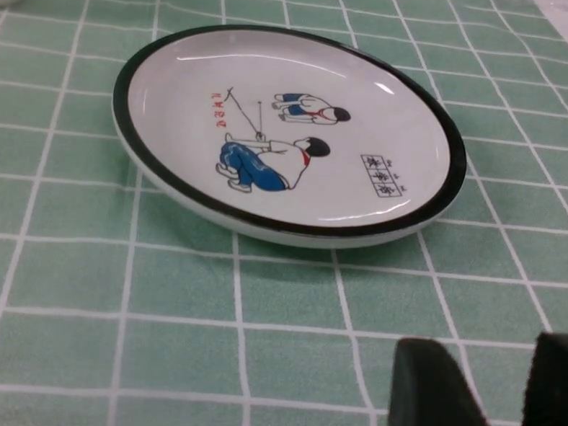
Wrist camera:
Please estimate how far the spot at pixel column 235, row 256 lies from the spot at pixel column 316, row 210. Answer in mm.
51 millimeters

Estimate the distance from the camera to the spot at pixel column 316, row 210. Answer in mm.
Its depth is about 328 millimeters.

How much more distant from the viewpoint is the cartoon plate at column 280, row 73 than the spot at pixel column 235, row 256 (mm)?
It's 111 millimeters farther away.

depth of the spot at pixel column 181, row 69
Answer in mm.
That's 384 millimeters.

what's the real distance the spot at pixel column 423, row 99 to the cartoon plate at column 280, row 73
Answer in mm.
Estimated: 89 millimeters.

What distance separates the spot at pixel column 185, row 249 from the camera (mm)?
298 millimeters or so.

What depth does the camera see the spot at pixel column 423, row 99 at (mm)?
394 millimeters, roughly.

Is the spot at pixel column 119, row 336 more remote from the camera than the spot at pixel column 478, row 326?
no

